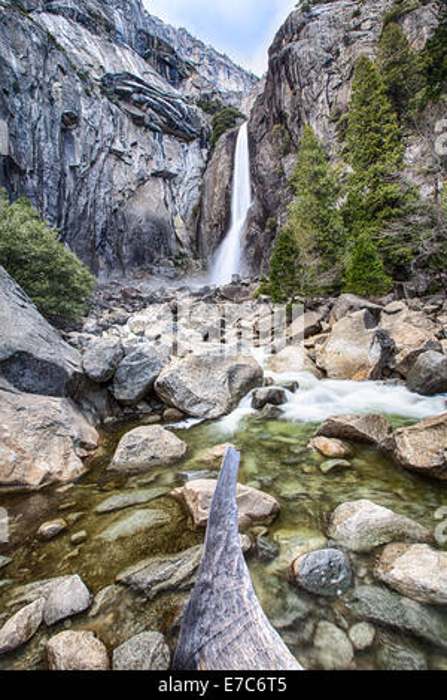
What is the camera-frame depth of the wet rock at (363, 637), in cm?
187.8
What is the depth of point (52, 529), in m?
2.926
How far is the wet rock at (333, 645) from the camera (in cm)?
183.8
